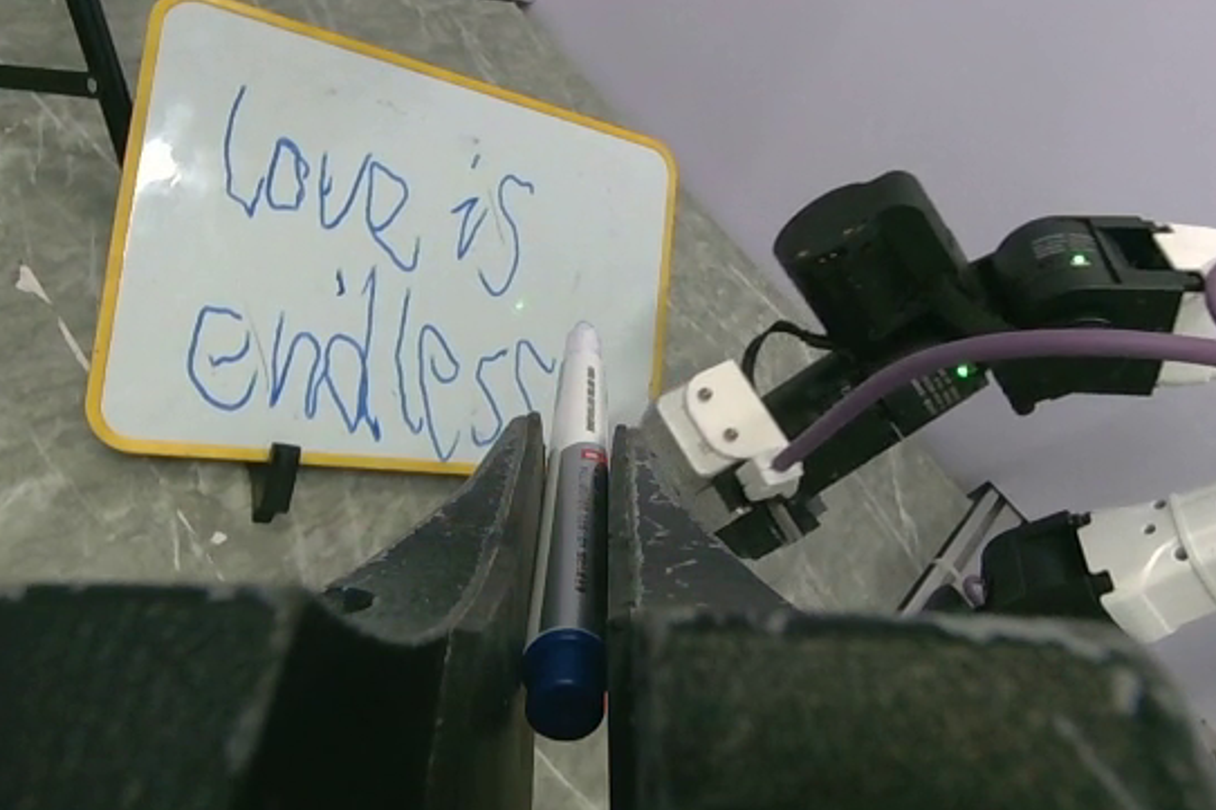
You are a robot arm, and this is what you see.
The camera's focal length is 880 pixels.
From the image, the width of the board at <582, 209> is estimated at 0.21 m.
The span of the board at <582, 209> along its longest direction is 0.30 m.
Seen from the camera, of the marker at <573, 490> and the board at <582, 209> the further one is the board.
